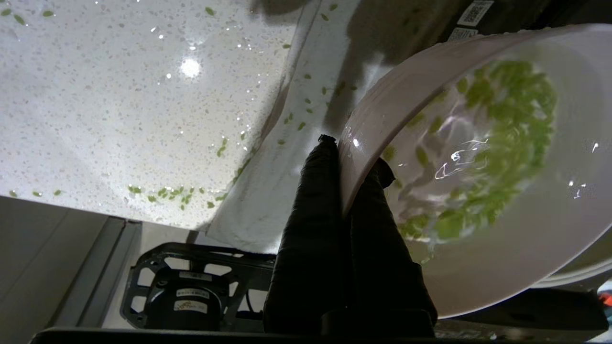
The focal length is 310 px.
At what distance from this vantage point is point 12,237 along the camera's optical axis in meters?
0.599

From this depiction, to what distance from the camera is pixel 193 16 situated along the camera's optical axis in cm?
28.7

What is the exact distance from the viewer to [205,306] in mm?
376

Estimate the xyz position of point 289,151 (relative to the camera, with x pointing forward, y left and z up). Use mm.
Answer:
(371, 21, 28)

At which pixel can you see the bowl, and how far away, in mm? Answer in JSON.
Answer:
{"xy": [501, 267], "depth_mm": 154}

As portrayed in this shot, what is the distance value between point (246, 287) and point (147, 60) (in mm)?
309

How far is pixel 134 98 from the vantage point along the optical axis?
311 mm

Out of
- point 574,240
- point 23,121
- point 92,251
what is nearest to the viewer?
point 574,240

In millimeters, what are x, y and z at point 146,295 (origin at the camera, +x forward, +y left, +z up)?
(393, 205, -153)

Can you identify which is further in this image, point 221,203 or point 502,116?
point 221,203

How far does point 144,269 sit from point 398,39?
402mm

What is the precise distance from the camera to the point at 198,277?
39.3 cm

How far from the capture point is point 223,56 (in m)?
0.309

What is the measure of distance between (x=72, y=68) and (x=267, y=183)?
22.6cm

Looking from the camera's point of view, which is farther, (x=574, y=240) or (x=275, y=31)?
(x=275, y=31)

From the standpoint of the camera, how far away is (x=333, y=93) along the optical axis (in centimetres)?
34.5

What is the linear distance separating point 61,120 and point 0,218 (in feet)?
1.346

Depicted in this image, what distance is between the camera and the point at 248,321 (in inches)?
18.52
